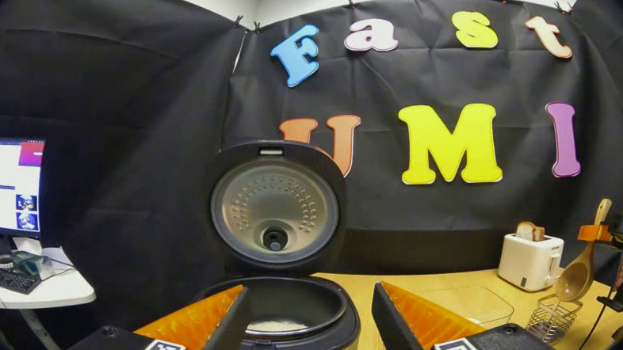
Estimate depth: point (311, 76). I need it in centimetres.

94.9

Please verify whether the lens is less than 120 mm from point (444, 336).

yes

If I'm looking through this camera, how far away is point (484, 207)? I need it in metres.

0.617

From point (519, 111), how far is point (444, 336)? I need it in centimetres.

83.7

